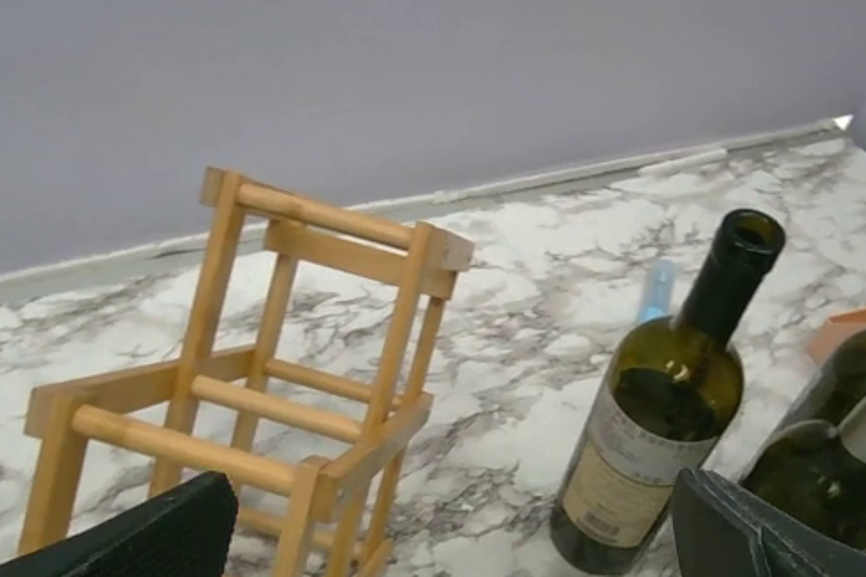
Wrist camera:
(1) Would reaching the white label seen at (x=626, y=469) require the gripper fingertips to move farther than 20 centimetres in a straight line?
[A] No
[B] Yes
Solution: [B]
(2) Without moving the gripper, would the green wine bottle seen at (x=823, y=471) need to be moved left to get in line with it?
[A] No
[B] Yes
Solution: [B]
